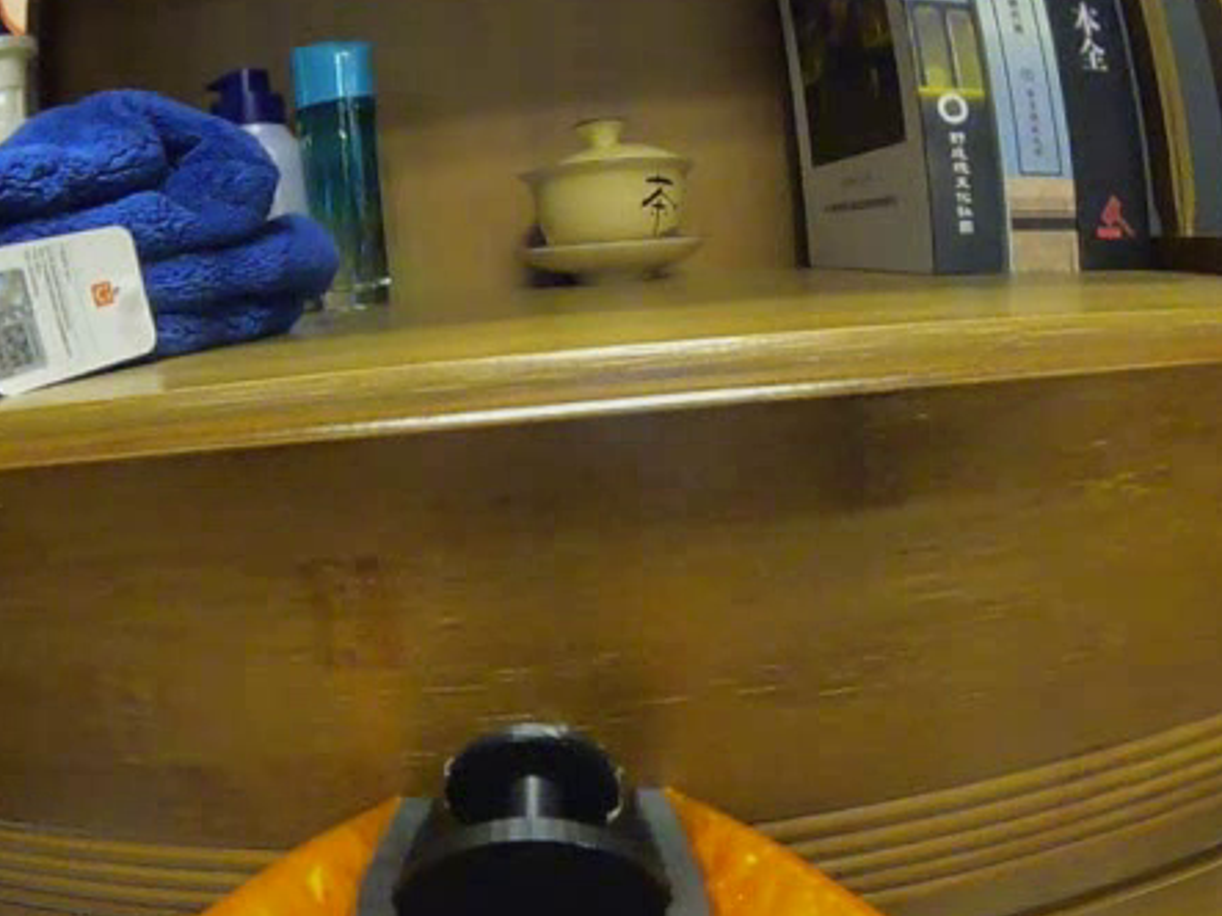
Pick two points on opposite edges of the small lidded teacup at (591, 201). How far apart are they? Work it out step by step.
Actual size ≈ 7.4 cm
Edge pixels: (531, 201), (685, 201)
Size in the image = 685 - 531 = 154 px
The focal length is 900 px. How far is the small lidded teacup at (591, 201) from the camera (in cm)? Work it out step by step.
Distance = focal length × actual size / size in the image = 900 × 7.4 / 154 = 43.2 cm
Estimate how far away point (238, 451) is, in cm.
14.1
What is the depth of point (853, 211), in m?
0.39
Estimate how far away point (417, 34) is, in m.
0.48
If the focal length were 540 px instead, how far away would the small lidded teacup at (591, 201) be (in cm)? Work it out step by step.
Distance = focal length × actual size / size in the image = 540 × 7.4 / 154 = 25.9 cm
